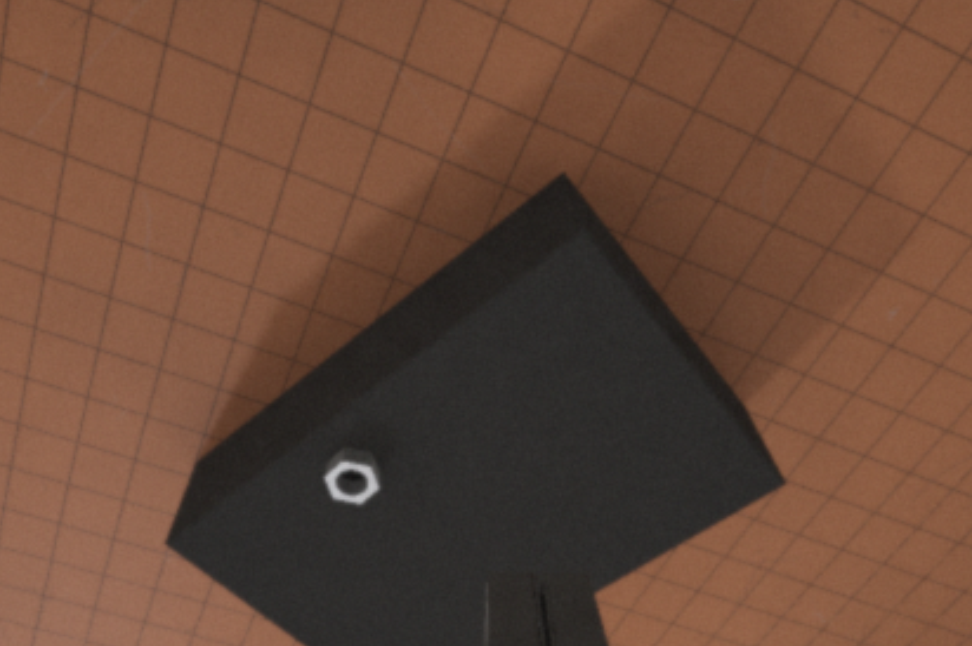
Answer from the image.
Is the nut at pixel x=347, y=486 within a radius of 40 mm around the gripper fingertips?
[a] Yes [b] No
b
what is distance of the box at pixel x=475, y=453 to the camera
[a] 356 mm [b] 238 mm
b
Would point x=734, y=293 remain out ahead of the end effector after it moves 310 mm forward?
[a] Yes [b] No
b
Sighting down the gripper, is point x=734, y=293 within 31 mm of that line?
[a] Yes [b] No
b
